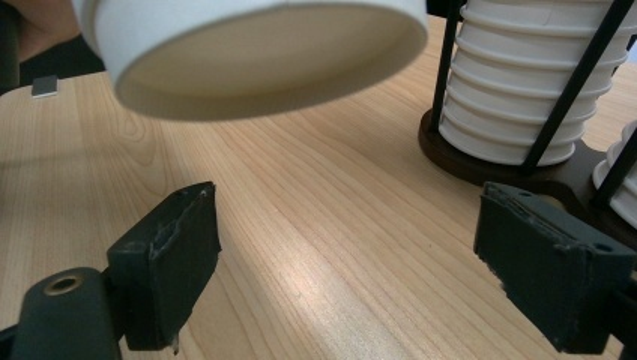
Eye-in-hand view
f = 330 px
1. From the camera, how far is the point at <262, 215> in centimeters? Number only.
18.6
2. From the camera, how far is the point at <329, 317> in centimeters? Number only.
13.8
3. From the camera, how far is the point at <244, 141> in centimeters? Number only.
24.8
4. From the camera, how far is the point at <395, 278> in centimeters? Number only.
15.3
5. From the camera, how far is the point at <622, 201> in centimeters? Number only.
16.0
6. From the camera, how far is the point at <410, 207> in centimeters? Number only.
18.9
